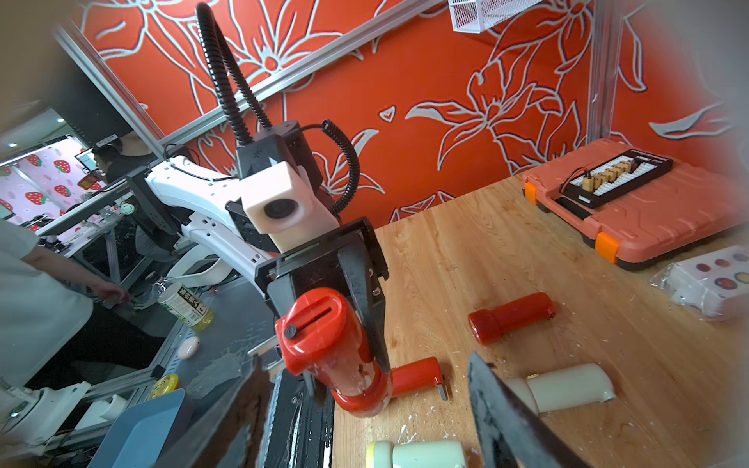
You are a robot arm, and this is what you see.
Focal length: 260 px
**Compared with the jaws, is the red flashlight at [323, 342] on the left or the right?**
Left

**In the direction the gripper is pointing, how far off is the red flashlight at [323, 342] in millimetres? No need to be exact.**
Approximately 22 mm

